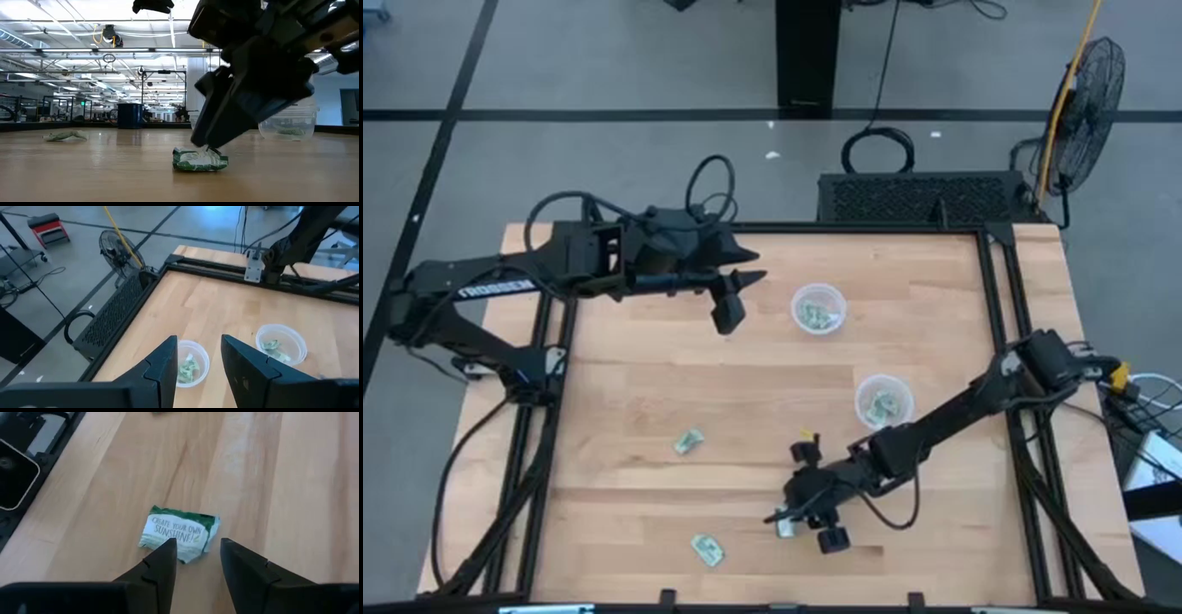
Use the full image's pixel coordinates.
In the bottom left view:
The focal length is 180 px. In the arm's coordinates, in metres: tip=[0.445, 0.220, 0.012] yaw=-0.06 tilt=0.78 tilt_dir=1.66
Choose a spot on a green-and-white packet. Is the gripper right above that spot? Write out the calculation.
Green-and-white packet: pixel (177, 531)
Spot straight below the gripper: (199, 548)
Offset right in the image ≈ -0.014 m
Offset up in the image ≈ 0.012 m
Image right, in the arm's axes = (cos(yaw), sin(yaw)) = (cos(-0.06), sin(-0.06)) = (0.998, -0.060)
Image up, in the arm's axes = (-sin(yaw), cos(yaw)) = (0.060, 0.998)
Move = offset right × image right + offset up × image up = -0.014 × (0.998, -0.060) + 0.012 × (0.060, 0.998) = (-0.013, 0.013) m
Target = tip + move = (0.445, 0.220) + (-0.013, 0.013) = (0.432, 0.233) m
Length of the move = √((-0.013)² + 0.013²) = 0.018 m
Lined up (within 0.02 m)? 0.018 < 0.02, so yes
